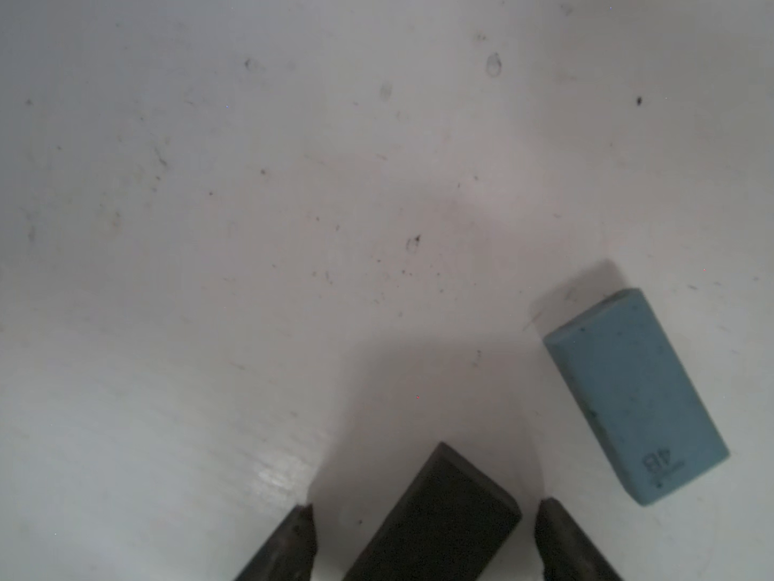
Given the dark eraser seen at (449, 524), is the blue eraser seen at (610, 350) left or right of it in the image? Right
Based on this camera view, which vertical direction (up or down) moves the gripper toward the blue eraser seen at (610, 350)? Up
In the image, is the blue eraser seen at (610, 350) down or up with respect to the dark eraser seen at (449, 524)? Up
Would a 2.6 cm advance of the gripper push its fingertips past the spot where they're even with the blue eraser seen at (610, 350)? Yes
